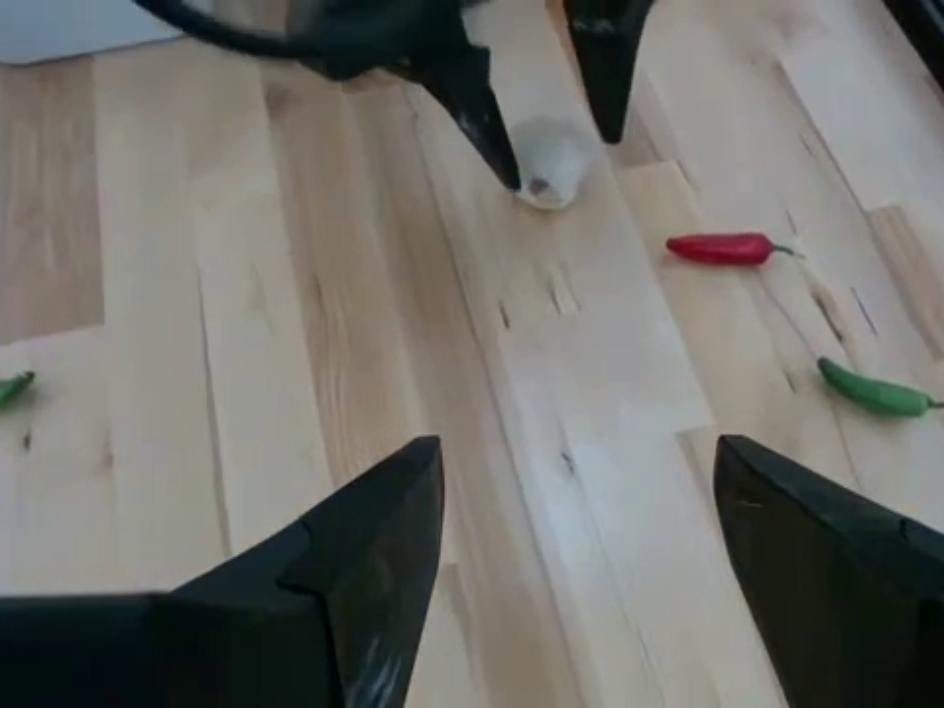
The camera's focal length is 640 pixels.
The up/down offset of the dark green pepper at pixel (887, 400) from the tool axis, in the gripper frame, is 67 mm down.
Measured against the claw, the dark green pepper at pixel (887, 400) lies right.
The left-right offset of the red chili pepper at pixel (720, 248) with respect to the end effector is 89 mm to the right.
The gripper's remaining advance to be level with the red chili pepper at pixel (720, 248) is 225 mm.
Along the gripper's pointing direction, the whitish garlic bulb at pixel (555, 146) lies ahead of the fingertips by 251 mm.
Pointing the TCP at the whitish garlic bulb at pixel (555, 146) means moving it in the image up.
